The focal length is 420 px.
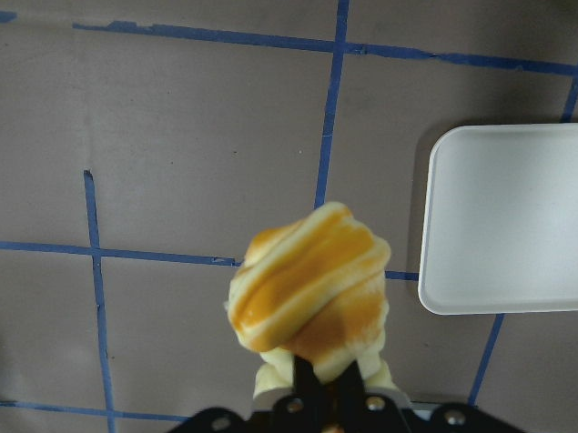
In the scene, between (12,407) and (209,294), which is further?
(12,407)

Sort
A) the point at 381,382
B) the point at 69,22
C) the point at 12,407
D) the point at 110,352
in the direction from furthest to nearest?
the point at 12,407
the point at 110,352
the point at 69,22
the point at 381,382

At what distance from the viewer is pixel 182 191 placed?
45.1 cm

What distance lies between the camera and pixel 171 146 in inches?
17.04

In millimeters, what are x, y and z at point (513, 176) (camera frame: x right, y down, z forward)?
(235, -41, 441)

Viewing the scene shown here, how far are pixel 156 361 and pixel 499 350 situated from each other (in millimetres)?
432

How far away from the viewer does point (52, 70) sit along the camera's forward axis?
0.405 metres

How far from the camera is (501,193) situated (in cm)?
44.8

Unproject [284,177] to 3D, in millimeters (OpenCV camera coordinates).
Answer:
(-5, -41, 445)

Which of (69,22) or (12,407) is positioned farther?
(12,407)

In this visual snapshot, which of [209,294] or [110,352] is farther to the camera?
[110,352]

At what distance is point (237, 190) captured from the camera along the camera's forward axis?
0.450 metres

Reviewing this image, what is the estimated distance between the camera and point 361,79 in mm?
408

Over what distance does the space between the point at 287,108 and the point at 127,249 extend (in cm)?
23.7

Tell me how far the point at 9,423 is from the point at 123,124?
46.4 centimetres

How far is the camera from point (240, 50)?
1.307 feet

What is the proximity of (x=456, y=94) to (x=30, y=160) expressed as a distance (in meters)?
0.436

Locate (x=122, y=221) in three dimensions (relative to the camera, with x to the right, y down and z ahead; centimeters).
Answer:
(-18.2, 0.5, 46.4)

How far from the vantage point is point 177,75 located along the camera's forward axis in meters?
0.407

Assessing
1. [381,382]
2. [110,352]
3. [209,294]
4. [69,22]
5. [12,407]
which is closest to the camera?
[381,382]

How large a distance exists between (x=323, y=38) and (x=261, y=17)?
2.36 inches

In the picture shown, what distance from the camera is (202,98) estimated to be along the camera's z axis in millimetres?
415

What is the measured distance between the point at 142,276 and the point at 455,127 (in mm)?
378
